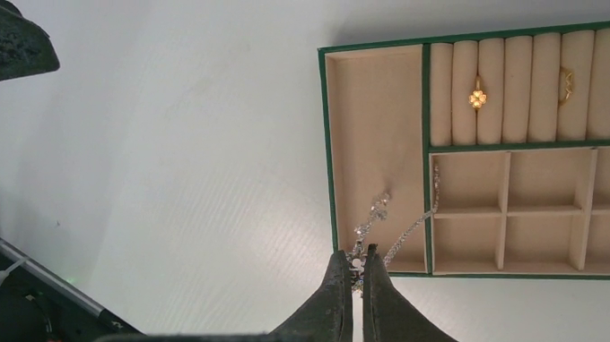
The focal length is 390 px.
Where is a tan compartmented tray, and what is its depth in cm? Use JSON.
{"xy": [559, 160], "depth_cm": 24.7}
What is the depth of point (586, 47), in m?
0.219
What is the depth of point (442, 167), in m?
0.262
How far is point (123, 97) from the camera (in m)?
0.300
